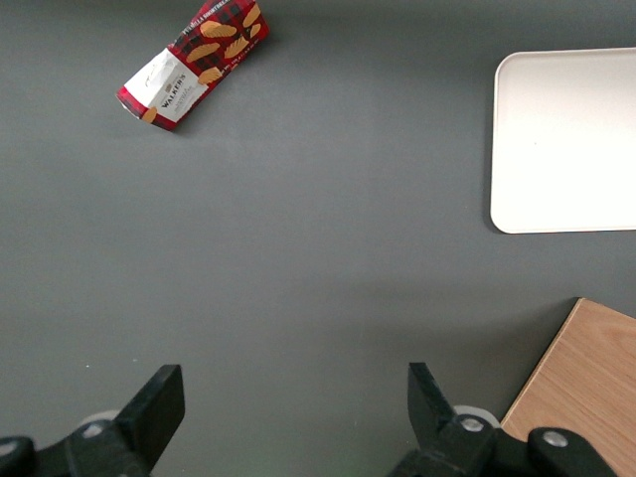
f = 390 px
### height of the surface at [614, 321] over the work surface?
Around 0.084 m

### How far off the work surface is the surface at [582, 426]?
Around 0.134 m

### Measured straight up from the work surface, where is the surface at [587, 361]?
Around 0.087 m

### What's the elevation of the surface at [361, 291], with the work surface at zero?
Around 0.000 m

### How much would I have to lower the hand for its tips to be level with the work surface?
Around 0.453 m

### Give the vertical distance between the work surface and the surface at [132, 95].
Around 0.106 m

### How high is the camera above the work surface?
Around 0.606 m

